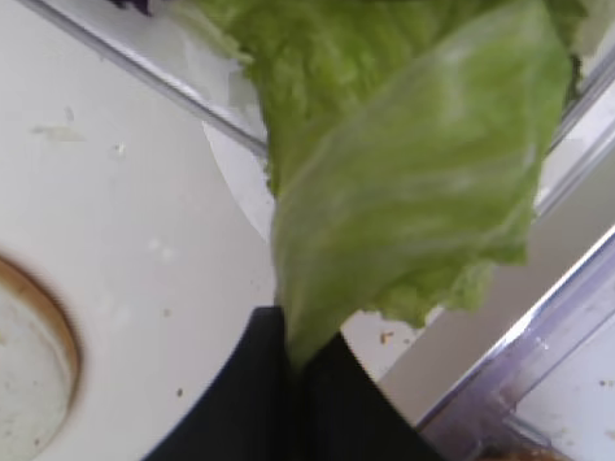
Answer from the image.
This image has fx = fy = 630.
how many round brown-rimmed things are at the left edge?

Just one

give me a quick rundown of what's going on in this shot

A dark gripper at the bottom is holding a green lettuce leaf, with more greens in a container behind it. The white surface underneath is scattered with crumbs. A round pale item with a brown rim is partly visible on the left, and part of another clear-sided container shows at the lower right.

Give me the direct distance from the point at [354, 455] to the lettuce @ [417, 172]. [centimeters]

From the point at [354, 455] to the lettuce @ [417, 172] it is 4.3 cm.

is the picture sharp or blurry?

Fairly blurry and soft

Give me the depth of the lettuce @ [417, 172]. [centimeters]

The distance from the camera to the lettuce @ [417, 172] is 9.7 cm.

